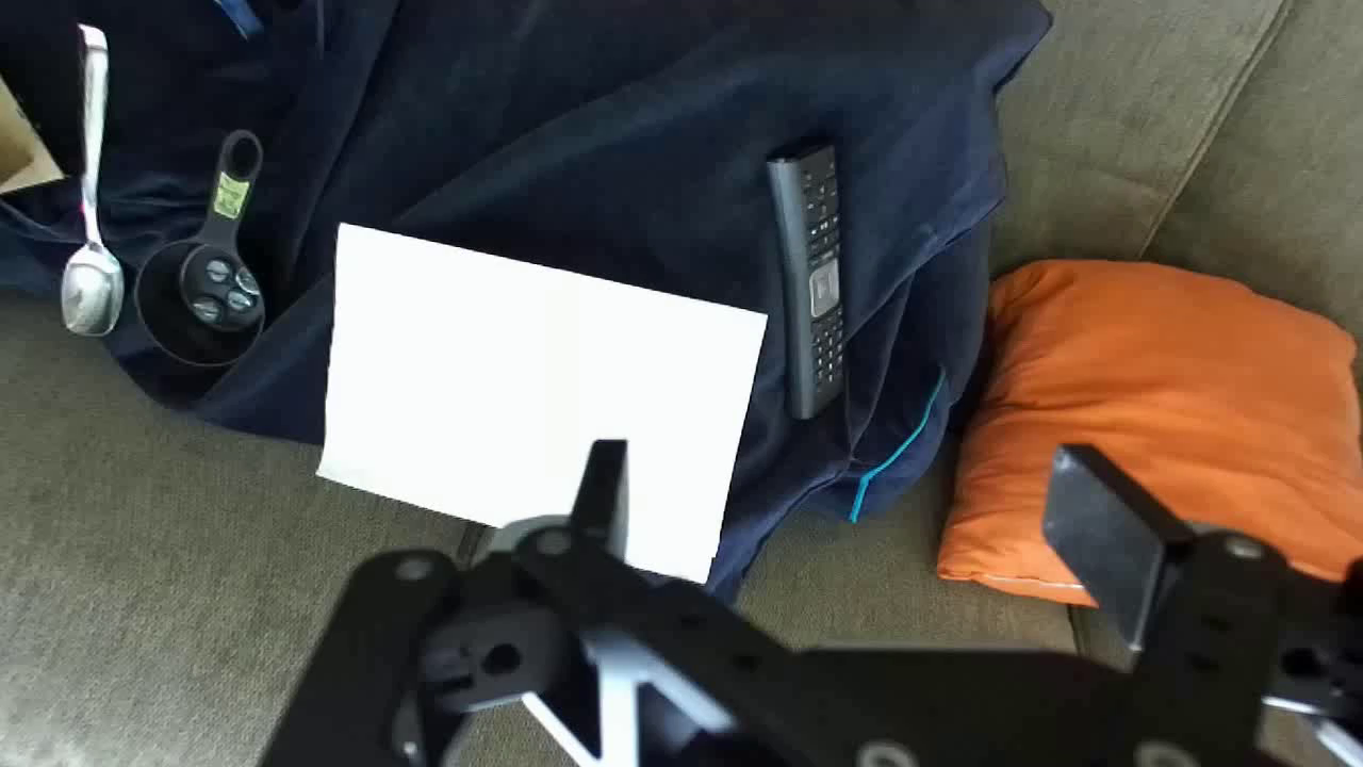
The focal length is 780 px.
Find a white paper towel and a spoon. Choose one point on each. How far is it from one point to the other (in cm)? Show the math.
White paper towel: pixel (543, 373), depth ≈ 50.4 cm
Spoon: pixel (93, 193), depth ≈ 53.4 cm
Offset in the image plane ≈ 33.6 cm
Depth offset = 53.4 − 50.4 = 3.0 cm
Distance = √(offset in the image plane² + depth offset²) = √(33.6² + 3.0²) = 33.7 cm
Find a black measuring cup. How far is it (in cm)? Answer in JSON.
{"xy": [201, 299], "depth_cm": 54.3}
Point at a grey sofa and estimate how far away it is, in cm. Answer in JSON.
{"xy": [193, 553], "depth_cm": 56.2}
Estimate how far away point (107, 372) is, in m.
0.592
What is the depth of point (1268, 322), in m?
0.710
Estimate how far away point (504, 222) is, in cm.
50.8
